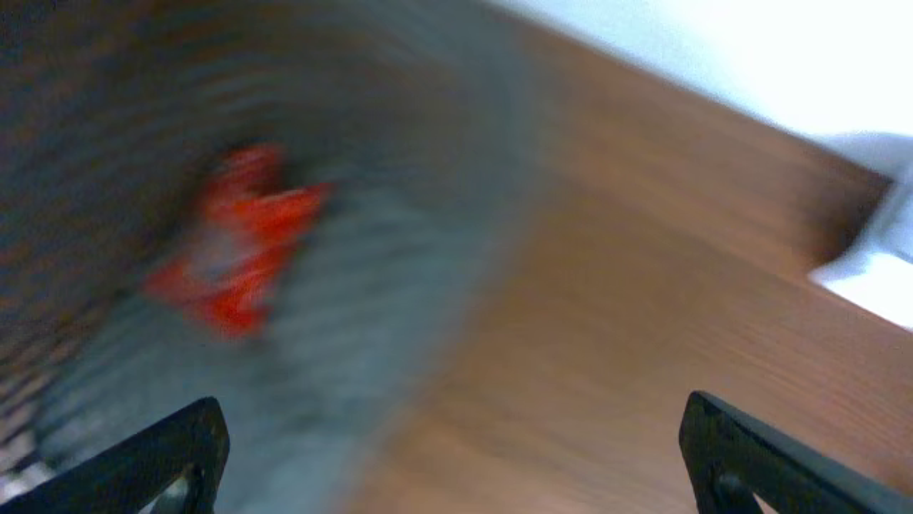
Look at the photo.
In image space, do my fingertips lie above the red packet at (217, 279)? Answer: no
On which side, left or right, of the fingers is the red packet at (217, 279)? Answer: left
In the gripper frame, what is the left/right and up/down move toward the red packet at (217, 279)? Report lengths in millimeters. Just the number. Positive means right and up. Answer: [-227, -138]
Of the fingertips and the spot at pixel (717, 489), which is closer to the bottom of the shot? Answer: the spot at pixel (717, 489)
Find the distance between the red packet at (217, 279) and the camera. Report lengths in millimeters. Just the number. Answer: 436
